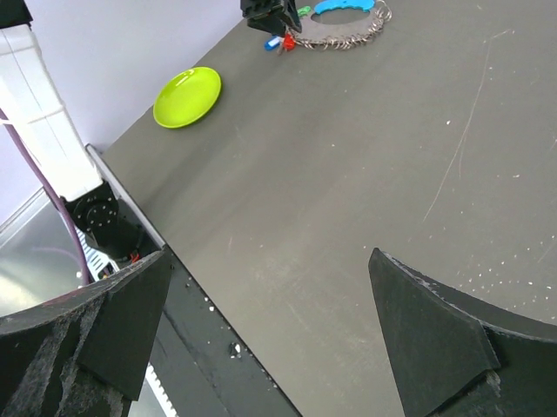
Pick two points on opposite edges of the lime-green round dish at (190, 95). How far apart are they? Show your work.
True size ≈ 15.2 cm
Edges: (160, 125), (214, 70)
Apparent size = √((214 - 160)² + (125 - 70)²) = 77 px
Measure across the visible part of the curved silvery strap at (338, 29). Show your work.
True size ≈ 17.4 cm
Edges: (294, 38), (389, 19)
Apparent size = √((389 - 294)² + (38 - 19)²) = 97 px
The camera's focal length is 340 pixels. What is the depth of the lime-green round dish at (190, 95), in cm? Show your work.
Distance from the camera = focal length × true size / apparent size = 340 × 15.2 / 77 = 67.1 cm
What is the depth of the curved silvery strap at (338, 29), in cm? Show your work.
Distance from the camera = focal length × true size / apparent size = 340 × 17.4 / 97 = 61.0 cm
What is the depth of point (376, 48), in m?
0.570
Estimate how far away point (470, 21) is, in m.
0.529
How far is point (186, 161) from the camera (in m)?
0.609
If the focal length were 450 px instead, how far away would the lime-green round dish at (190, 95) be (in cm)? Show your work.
Distance from the camera = focal length × true size / apparent size = 450 × 15.2 / 77 = 88.8 cm
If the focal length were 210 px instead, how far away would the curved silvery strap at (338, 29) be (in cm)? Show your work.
Distance from the camera = focal length × true size / apparent size = 210 × 17.4 / 97 = 37.7 cm
